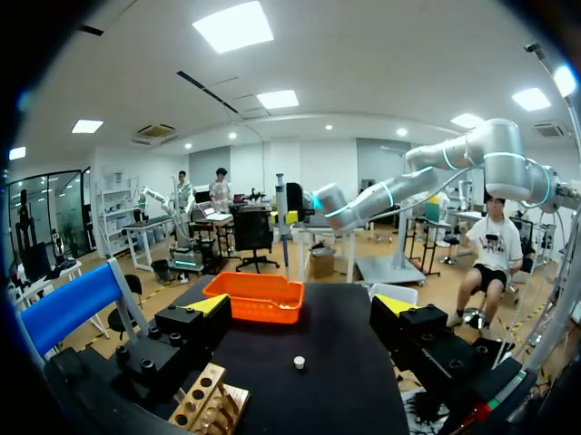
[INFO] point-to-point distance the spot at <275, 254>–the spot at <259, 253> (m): 0.29
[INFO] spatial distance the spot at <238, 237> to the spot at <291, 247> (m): 1.37
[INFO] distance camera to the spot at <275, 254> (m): 3.23
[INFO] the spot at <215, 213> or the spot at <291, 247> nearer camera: spot at <215, 213>
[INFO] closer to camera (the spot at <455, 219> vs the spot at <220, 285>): spot at <220, 285>
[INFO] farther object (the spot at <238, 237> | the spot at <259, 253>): spot at <259, 253>
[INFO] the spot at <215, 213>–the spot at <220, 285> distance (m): 2.30
